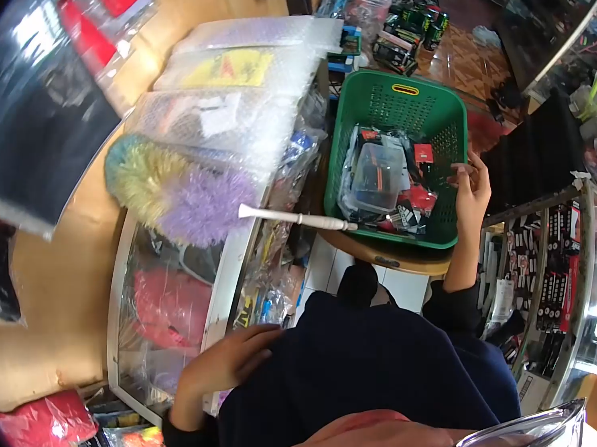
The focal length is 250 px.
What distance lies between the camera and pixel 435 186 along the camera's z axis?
82.6cm

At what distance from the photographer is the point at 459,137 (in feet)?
2.219

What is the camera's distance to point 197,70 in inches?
16.47

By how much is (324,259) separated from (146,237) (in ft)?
3.403

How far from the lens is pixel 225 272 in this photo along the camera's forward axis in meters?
0.399

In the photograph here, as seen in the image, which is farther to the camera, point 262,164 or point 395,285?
point 395,285

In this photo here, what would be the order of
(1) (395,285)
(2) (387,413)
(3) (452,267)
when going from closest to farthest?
(2) (387,413) → (3) (452,267) → (1) (395,285)

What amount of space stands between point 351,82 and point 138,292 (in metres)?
0.821

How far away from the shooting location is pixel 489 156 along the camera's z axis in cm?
92.4

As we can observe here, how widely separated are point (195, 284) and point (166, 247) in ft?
0.316

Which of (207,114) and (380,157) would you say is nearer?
(207,114)

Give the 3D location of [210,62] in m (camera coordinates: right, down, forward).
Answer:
(-0.194, -0.341, 0.419)

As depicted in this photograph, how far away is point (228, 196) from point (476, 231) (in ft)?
1.282

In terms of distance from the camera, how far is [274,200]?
561mm

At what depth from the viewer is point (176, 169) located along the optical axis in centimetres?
37.6

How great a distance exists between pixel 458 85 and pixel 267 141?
135.6 cm

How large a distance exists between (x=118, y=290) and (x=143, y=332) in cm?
10.8

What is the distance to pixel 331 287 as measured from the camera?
4.344ft

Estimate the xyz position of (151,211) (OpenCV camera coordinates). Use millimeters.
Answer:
(-243, -20, 356)

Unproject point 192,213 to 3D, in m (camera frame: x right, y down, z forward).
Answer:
(-0.163, -0.016, 0.353)

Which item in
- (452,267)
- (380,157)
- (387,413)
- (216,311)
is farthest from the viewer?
(380,157)

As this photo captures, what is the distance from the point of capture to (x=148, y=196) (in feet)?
1.165
